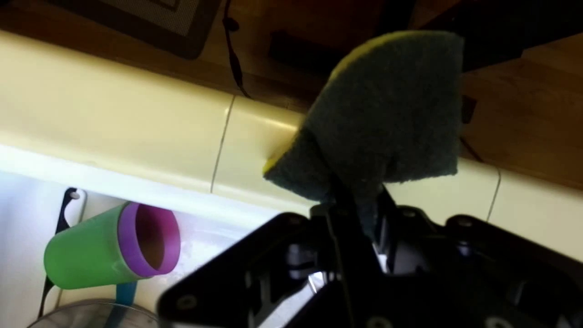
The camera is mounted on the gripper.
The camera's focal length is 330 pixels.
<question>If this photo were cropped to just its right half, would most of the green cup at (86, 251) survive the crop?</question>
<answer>no</answer>
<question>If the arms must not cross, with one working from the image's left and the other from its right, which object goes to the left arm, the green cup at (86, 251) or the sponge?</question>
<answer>the green cup</answer>
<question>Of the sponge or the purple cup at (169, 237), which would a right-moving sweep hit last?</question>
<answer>the sponge</answer>
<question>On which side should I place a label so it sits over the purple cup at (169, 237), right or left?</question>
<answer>left</answer>
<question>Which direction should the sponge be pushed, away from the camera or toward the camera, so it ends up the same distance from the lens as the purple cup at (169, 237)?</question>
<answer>away from the camera</answer>
